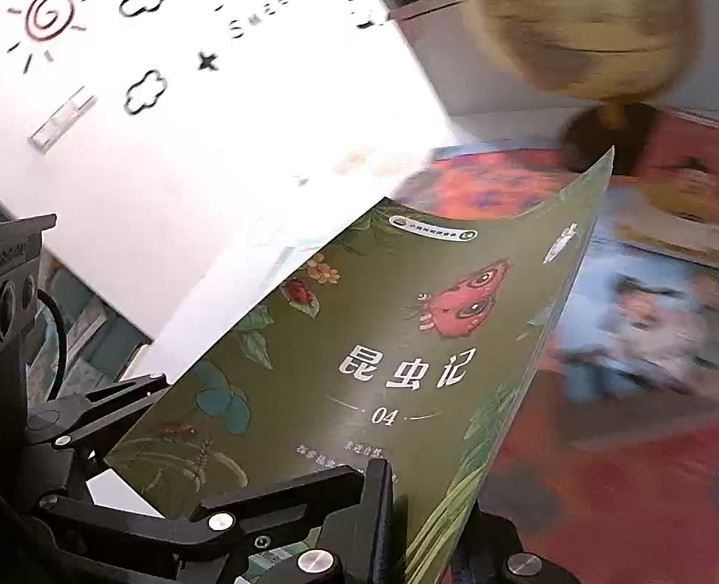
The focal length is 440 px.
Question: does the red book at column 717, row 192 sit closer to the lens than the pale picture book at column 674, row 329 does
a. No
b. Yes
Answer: a

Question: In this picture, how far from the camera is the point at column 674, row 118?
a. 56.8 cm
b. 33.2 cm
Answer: b

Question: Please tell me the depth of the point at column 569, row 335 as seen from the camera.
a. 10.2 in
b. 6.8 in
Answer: a

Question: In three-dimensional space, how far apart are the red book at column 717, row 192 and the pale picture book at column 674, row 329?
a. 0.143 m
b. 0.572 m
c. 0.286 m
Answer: a

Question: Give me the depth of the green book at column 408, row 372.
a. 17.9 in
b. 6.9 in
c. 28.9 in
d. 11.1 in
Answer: b

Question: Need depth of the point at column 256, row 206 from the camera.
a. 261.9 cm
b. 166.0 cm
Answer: b

